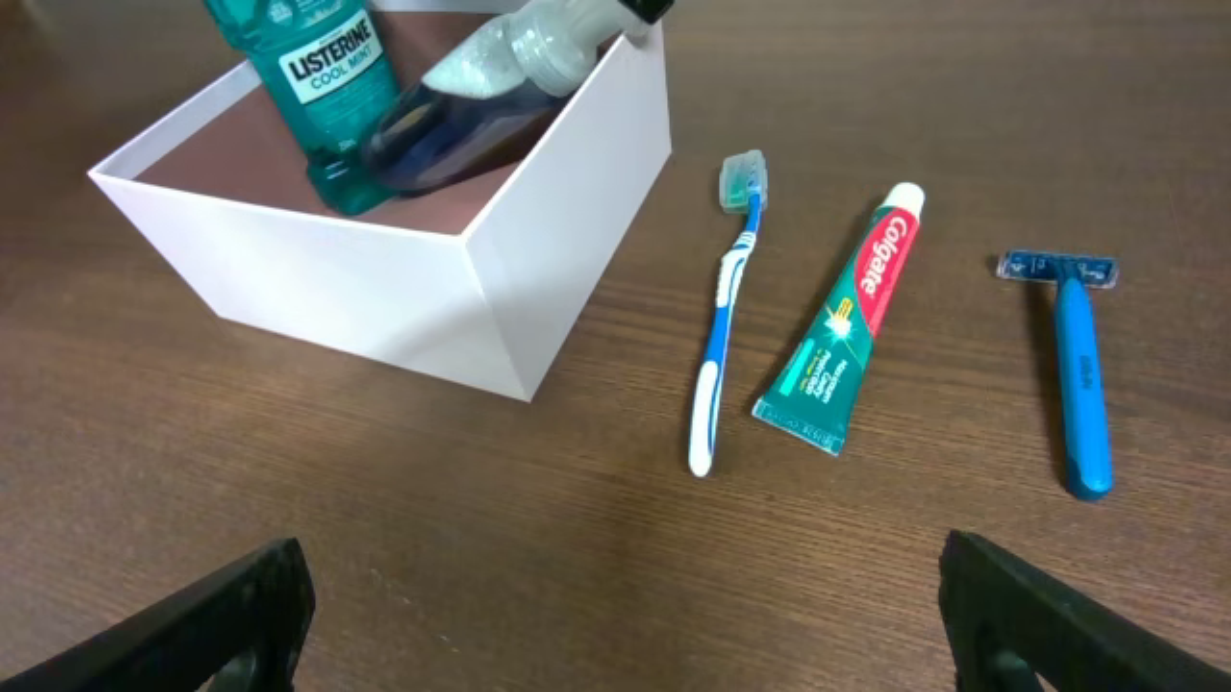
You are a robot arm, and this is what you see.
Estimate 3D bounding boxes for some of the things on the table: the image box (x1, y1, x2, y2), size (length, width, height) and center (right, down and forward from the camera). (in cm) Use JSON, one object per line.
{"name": "blue razor", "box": [996, 250, 1119, 500], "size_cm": [11.2, 4.2, 1.7], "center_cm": [16.7, 0.4, 23.7]}
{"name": "toothpaste tube", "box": [754, 183, 925, 456], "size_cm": [13.6, 3.1, 2.2], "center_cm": [10.4, -1.6, 26.2]}
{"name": "blue white toothbrush", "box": [689, 150, 767, 477], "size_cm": [18.1, 2.4, 1.6], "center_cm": [5.1, -2.4, 28.2]}

